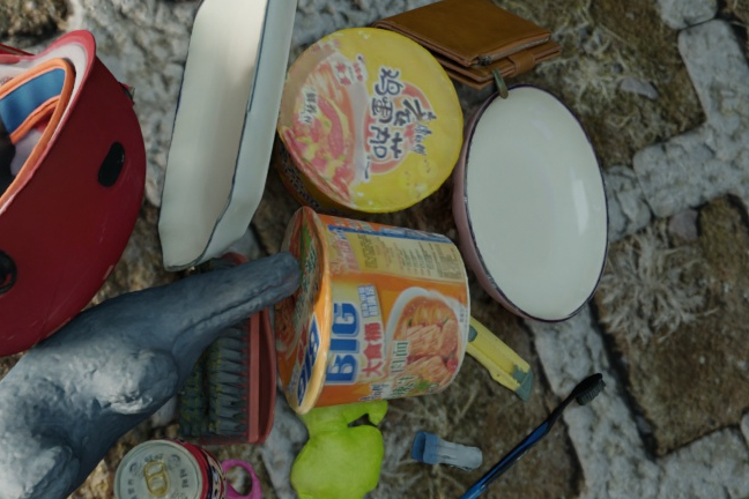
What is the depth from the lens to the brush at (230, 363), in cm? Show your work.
Edges: (228, 251), (228, 444)
True span parallel to the image plane ≈ 14.5 cm
Span in pixels = 444 - 251 = 193 px
Focal length ≈ 1060 px
Depth = focal length × true span / span in pixels = 1060 × 14.5 / 193 = 79.6 cm
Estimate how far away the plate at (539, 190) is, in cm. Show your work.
Edges: (530, 86), (529, 318)
True span parallel to the image plane ≈ 18.7 cm
Span in pixels = √((530 - 529)² + (318 - 86)²) = 232 px
Depth = focal length × true span / span in pixels = 1060 × 18.7 / 232 = 85.4 cm
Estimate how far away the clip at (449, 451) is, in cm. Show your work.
Edges: (413, 444), (482, 462)
True span parallel to the image plane ≈ 5.8 cm
Span in pixels = √((482 - 413)² + (462 - 444)²) = 71 px
Depth = focal length × true span / span in pixels = 1060 × 5.8 / 71 = 86.6 cm
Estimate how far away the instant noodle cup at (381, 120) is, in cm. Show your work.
Edges: (370, 27), (370, 215)
True span parallel to the image plane ≈ 14.5 cm
Span in pixels = 215 - 27 = 188 px
Depth = focal length × true span / span in pixels = 1060 × 14.5 / 188 = 81.8 cm
